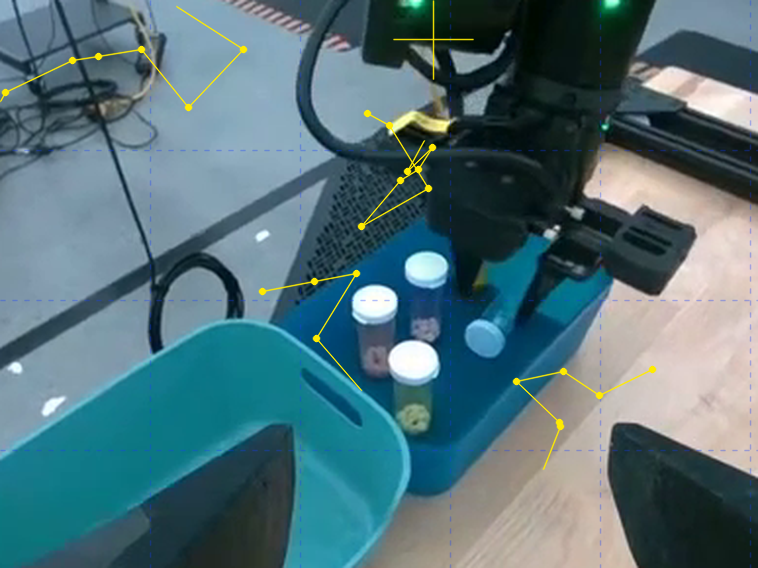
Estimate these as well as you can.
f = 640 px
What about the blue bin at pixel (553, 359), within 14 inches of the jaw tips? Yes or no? Yes.
